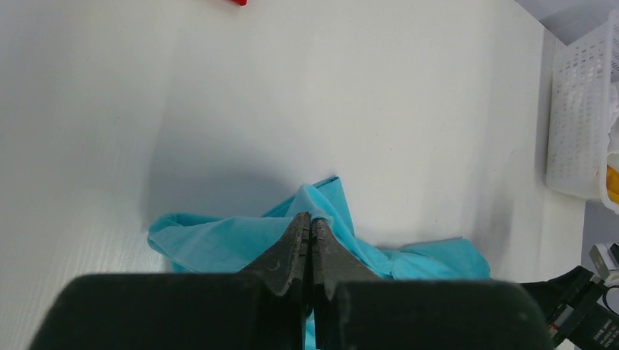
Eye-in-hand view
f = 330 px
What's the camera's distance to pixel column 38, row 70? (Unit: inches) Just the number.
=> 10.3
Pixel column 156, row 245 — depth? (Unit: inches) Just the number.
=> 11.2
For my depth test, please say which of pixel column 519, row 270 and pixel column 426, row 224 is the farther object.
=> pixel column 519, row 270
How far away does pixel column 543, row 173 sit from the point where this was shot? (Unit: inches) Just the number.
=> 24.0
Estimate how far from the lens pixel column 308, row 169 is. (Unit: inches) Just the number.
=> 14.7
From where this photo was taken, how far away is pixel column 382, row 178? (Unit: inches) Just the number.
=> 16.6
